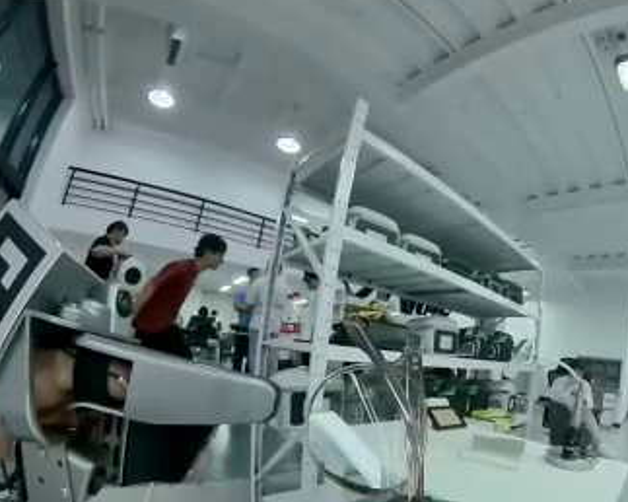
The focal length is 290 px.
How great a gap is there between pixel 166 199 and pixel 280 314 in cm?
605.8

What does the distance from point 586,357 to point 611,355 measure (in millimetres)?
452

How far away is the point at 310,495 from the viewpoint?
2.632 ft

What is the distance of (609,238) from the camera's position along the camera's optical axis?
270.7 cm

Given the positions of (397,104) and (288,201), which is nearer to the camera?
(288,201)

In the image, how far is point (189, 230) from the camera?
6.617 metres

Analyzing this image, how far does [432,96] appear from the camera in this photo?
189.8 centimetres

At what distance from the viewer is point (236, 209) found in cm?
663.8

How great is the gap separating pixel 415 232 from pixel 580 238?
9.943 ft

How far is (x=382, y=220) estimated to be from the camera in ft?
4.627

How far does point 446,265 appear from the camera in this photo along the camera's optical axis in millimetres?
1588

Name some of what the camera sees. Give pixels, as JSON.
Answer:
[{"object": "glasses", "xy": [362, 417]}]

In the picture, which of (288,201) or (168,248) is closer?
(288,201)

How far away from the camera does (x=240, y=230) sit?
21.848 feet

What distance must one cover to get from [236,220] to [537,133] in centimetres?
578.5

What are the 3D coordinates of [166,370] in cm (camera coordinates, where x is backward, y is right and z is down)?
(-13.2, -7.2, 5.0)

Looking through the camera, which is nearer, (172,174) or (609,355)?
(609,355)

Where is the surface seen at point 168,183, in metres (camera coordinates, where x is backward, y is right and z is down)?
(-6.210, -2.908, -1.405)
